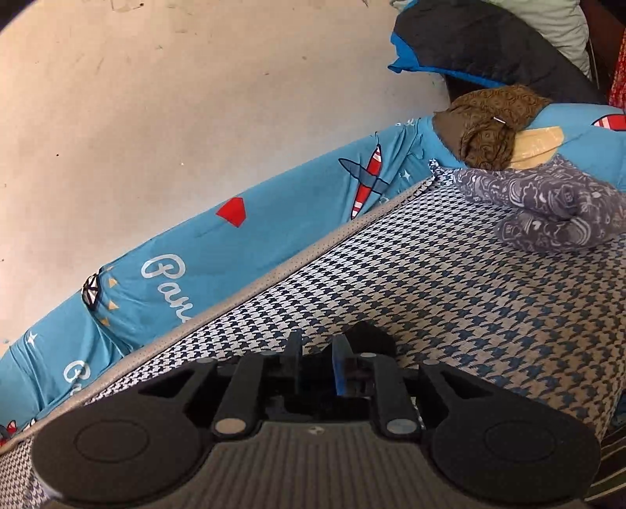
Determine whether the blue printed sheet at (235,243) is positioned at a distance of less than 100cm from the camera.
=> Yes.
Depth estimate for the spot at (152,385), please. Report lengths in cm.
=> 6.9
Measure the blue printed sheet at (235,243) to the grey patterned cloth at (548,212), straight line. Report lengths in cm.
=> 52.2
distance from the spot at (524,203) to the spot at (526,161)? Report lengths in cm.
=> 26.0
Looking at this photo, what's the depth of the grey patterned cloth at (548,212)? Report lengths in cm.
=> 28.0
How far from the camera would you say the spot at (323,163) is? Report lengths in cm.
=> 61.7
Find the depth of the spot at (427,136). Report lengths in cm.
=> 67.8
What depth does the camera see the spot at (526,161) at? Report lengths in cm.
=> 47.2
